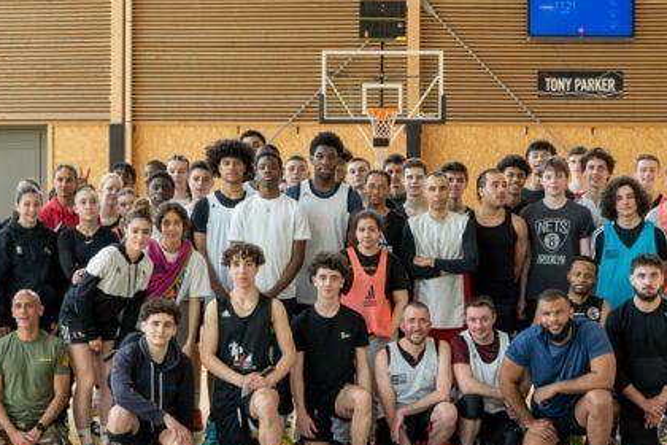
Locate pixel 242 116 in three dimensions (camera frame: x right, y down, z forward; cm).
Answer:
(-157, -181, 1536)

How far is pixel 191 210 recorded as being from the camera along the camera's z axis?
6.26 meters

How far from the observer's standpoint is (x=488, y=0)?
1541cm

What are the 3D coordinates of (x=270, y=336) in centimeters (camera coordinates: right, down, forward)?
(-35, 62, 492)

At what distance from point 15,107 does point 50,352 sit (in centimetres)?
1120

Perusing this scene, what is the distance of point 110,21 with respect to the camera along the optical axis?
1522cm

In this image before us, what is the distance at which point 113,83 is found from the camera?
1523 centimetres

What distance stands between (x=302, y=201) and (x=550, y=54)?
10.8 metres

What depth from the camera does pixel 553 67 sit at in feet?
50.6

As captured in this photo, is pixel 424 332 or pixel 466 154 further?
pixel 466 154

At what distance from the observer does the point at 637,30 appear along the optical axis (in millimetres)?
15368

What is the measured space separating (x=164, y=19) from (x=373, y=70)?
12.1 ft

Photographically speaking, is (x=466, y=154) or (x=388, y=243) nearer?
(x=388, y=243)

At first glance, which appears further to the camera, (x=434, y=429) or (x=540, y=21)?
(x=540, y=21)

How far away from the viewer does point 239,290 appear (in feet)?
16.1

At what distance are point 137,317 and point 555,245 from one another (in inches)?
104

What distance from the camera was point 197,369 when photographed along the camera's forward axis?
17.8 ft

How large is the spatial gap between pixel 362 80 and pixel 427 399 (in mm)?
10888

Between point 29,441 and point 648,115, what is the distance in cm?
1294

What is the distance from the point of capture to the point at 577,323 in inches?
198

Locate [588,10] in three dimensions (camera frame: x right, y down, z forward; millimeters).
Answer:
(4285, -3567, 15217)
